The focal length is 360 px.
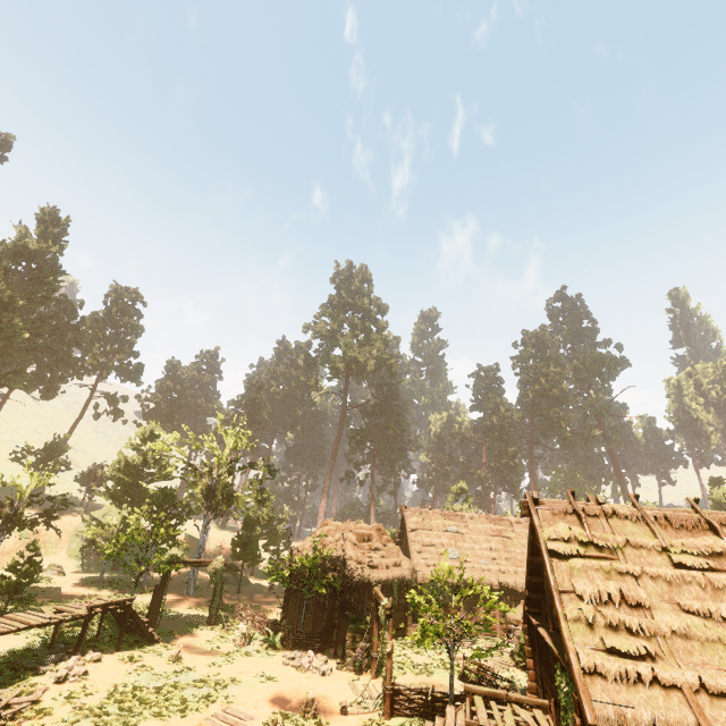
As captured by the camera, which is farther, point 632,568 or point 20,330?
point 20,330

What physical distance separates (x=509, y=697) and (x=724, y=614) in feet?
19.5

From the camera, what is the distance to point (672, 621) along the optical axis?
8922 mm

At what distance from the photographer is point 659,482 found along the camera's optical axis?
7988 cm

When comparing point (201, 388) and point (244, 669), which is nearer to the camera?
point (244, 669)

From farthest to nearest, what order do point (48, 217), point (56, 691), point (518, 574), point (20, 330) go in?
point (48, 217), point (20, 330), point (518, 574), point (56, 691)

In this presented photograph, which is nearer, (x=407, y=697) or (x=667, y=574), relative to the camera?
(x=667, y=574)

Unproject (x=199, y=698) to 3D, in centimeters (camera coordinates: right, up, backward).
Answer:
(-610, -1247, -1350)

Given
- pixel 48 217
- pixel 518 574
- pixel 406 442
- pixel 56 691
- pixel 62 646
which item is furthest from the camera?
pixel 406 442

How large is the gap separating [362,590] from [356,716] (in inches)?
351

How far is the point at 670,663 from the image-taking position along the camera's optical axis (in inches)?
323

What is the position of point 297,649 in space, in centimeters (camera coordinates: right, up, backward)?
(-339, -1491, -1889)

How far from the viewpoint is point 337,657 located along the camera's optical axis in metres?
18.9

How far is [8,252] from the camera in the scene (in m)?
40.6

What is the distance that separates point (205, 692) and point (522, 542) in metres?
24.1

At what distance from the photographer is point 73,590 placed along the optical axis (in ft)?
87.4

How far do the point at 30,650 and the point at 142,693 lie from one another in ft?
18.8

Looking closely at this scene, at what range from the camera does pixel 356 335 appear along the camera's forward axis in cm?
6531

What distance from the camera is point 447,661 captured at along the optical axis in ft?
63.5

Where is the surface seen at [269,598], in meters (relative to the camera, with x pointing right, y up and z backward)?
(-8.08, -20.32, -31.34)

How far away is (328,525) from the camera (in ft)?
86.6

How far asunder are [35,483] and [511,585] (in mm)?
32404

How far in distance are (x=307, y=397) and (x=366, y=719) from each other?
5855 cm
